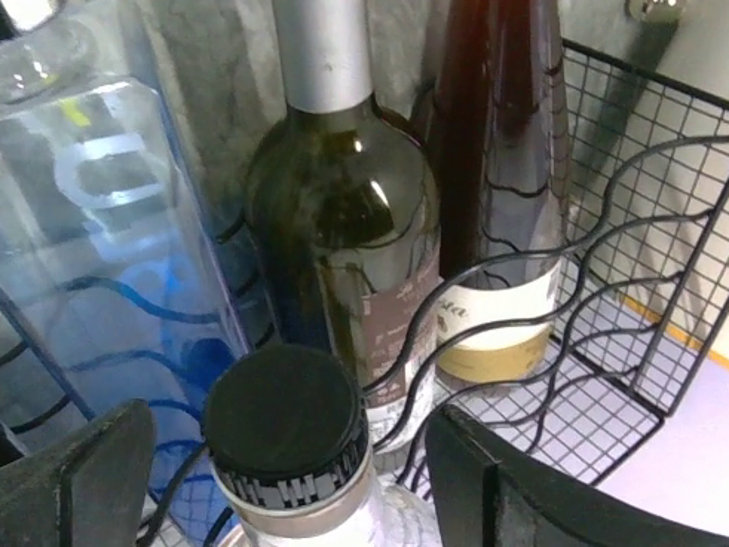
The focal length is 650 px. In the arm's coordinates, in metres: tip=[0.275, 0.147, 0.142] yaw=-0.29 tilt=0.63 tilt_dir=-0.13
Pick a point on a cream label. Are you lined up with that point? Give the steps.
Cream label: pixel (495, 308)
Going straight down, the gripper lands at: (184, 292)
Gap right in the picture ~ 0.163 m
Gap up in the picture ~ -0.101 m
Picture right, in the arm's axes = (cos(yaw), sin(yaw)) = (cos(-0.29), sin(-0.29)) = (0.958, -0.286)
Picture up, in the arm's axes = (-sin(yaw), cos(yaw)) = (0.286, 0.958)
Move = gap right * picture right + gap up * picture up = 0.163 * (0.958, -0.286) + (-0.101) * (0.286, 0.958) = (0.127, -0.143) m
Target = tip + move = (0.275, 0.147) + (0.127, -0.143) = (0.402, 0.004) m
Distance to move = sqrt(0.127**2 + (-0.143)**2) = 0.191 m
Lined up (within 0.02 m)? 0.191 >= 0.02, so no
